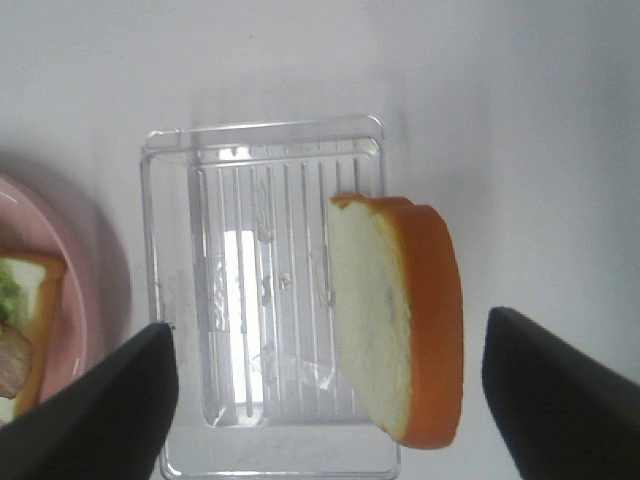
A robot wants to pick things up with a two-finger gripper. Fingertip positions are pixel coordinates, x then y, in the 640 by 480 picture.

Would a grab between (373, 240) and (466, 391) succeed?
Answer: No

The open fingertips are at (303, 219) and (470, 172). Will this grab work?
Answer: No

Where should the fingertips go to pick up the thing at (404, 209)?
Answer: [[332, 327], [510, 303]]

